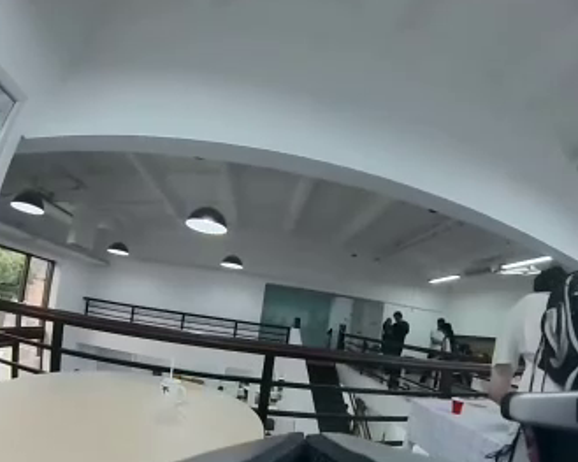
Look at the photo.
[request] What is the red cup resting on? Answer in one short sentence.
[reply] The red cup is on a table covered with a white cloth.
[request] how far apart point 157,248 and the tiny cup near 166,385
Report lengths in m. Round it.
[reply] about 6.9 metres
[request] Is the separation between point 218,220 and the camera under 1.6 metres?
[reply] no
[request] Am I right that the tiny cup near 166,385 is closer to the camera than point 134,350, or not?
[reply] yes
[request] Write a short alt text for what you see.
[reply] Upper-level indoor space with railings and hanging lamps
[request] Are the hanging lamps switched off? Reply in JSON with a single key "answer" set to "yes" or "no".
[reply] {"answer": "no"}
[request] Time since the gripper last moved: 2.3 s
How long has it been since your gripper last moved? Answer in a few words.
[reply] 2.3 s
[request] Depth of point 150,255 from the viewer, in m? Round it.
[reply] about 6.9 metres
